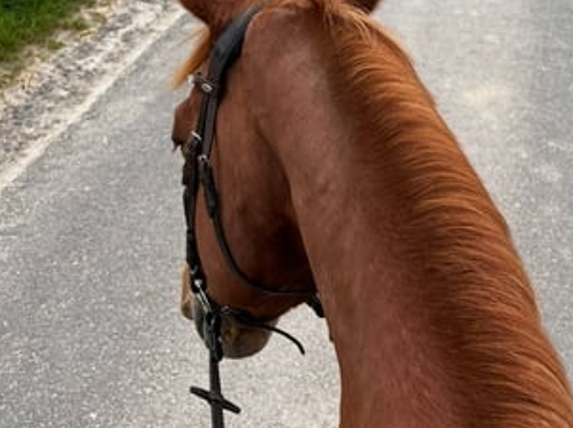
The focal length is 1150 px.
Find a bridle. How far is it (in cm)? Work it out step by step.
Position in the image: (204, 185)
Endpoints: (219, 349), (227, 25)
Apparent span = √((227 − 219)² + (349 − 25)²) = 324 px
Physical span ≈ 42.0 cm
Distance = focal length × physical span ÷ apparent span = 1150 × 42.0 ÷ 324 = 149.1 cm
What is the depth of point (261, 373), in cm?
209.0
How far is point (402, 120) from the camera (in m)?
1.349
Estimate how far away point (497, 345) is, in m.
1.271
